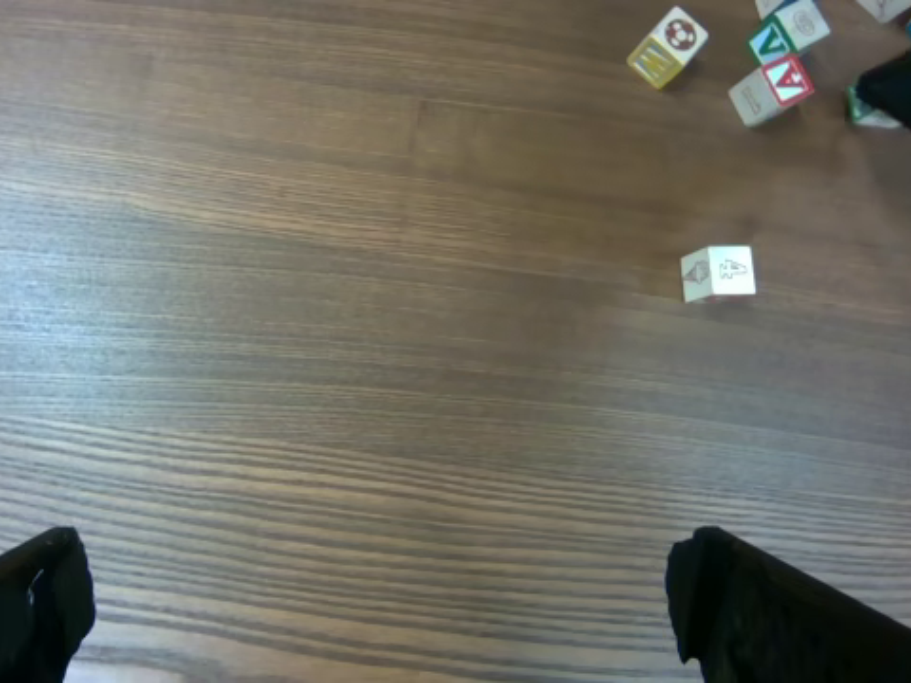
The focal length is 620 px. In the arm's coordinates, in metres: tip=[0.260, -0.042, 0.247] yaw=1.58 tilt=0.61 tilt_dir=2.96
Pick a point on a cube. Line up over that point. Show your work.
Cube: at (674, 44)
Where the gripper would land: (328, 466)
Offset right in the picture ≈ 0.208 m
Offset up in the picture ≈ 0.263 m
Picture right, in the arm's axes = (cos(yaw), sin(yaw)) = (cos(1.58), sin(1.58)) = (-0.009, 1.000)
Picture up, in the arm's axes = (-sin(yaw), cos(yaw)) = (-1.000, -0.009)
Move = offset right × picture right + offset up × picture up = 0.208 × (-0.009, 1.000) + 0.263 × (-1.000, -0.009) = (-0.265, 0.206) m
Target = tip + move = (0.260, -0.042) + (-0.265, 0.206) = (-0.005, 0.164) m
Distance to move = √((-0.265)² + 0.206²) = 0.336 m
Lined up to begin with (within 0.02 m)? 0.336 ≥ 0.02, so no
